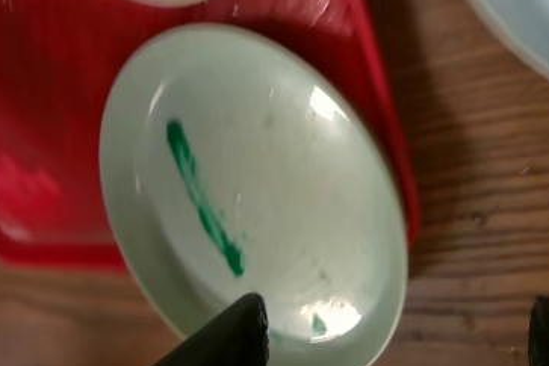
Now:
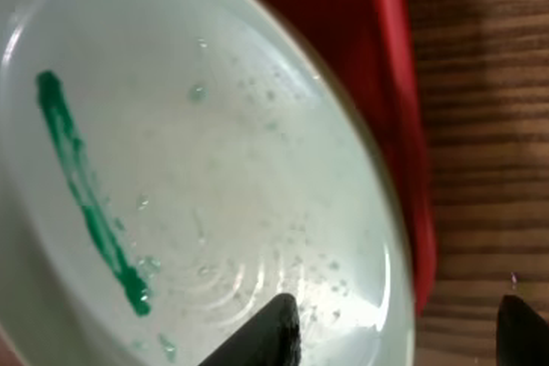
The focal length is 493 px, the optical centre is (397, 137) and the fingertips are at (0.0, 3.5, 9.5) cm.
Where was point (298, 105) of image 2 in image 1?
[328, 121]
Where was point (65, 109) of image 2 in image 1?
[185, 141]
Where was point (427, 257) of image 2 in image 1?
[413, 205]
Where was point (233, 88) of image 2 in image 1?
[290, 116]
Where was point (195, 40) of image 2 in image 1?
[267, 89]
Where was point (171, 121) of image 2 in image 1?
[253, 141]
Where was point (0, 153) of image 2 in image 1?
[143, 179]
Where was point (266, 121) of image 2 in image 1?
[311, 134]
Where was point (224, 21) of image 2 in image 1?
[282, 77]
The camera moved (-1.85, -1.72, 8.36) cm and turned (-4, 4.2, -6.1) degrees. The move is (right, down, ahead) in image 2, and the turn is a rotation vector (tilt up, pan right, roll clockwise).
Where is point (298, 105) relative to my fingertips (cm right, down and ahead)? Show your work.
Same point in image 1: (328, 121)
Lens distortion: small
Without the rotation = (328, 121) rotated by (4, -4.2, 6.1) degrees = (294, 77)
Parallax in y = 77 - 105 = -28 px
Pixels from centre = 77 - 137 = -60 px
Depth = (focal length · move down - pixels from centre · move ahead) / parallax = (493 · (-1.72) - (-60) · 8.36) / (-28) = (-847.96 - (-501.6)) / (-28) = -346.36 / (-28) = 12.4 cm
Right of the camera = (x - centre x) · depth / focal length = (298 - 397) · 12.4 / 493 = -2.5 cm
Down from the camera = (y - centre y) · depth / focal length = (105 - 137) · 12.4 / 493 = -0.8 cm
Offset = (right, down, depth) - fingertips = (-2.5, -0.8, 12.4) - (0.0, 3.5, 9.5) = (-2.5, -4.3, 2.9) cm
Between the fingers? no
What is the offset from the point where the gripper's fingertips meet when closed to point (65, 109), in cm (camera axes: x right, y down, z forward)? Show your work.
Same point in image 1: (185, 141)
Lens distortion: small
Without the rotation = (185, 141) rotated by (4, -4.2, 6.1) degrees = (143, 81)
Parallax in x = 143 - 65 = 78 px
Pixels from centre = 143 - 397 = -254 px
Depth = (focal length · move right - pixels from centre · move ahead) / parallax = (493 · (-1.85) - (-254) · 8.36) / 78 = (-912.05 - (-2123.44)) / 78 = 1211.39 / 78 = 15.5 cm
Right of the camera ≈ -10.6 cm
Down from the camera ≈ -0.9 cm
Offset = (right, down, depth) - fingertips = (-10.6, -0.9, 15.5) - (0.0, 3.5, 9.5) = (-10.6, -4.4, 6.0) cm
Between the fingers? no
